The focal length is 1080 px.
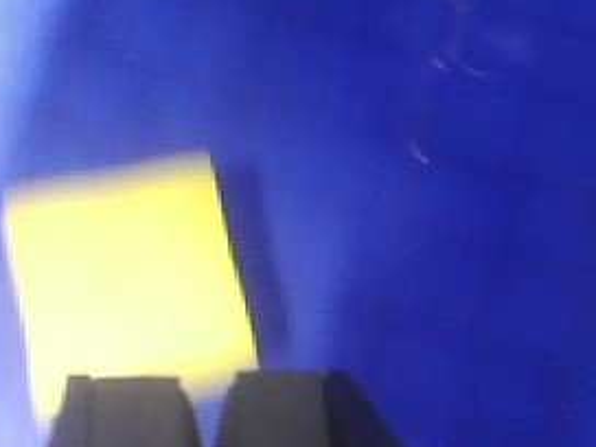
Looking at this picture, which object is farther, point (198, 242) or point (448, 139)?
point (448, 139)

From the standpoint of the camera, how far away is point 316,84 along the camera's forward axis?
39.6cm

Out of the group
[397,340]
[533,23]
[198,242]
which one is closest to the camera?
[198,242]

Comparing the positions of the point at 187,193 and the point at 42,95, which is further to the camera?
the point at 42,95

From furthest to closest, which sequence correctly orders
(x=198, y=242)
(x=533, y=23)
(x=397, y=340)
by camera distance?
(x=533, y=23) → (x=397, y=340) → (x=198, y=242)

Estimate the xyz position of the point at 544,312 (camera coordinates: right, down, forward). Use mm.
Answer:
(84, 30, 382)

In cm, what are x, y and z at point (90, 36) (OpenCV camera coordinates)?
(-7.6, -6.9, 39.1)

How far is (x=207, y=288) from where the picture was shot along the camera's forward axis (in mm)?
309

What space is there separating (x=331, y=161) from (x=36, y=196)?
0.10m

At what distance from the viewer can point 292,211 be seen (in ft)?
1.25

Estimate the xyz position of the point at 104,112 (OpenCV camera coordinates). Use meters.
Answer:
(-0.069, -0.040, 0.383)

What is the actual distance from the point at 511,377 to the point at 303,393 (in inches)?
11.18

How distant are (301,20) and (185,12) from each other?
44mm

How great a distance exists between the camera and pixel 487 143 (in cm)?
39.8

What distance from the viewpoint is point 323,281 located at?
0.37 metres

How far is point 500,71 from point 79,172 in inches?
6.28

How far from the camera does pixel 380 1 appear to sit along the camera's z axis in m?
0.41

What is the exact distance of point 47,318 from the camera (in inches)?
11.75

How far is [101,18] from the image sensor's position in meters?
0.39

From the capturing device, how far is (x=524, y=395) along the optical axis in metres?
0.37

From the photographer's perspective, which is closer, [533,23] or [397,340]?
[397,340]

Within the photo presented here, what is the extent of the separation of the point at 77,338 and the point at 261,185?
10.6cm

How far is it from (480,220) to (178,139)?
11.1 centimetres
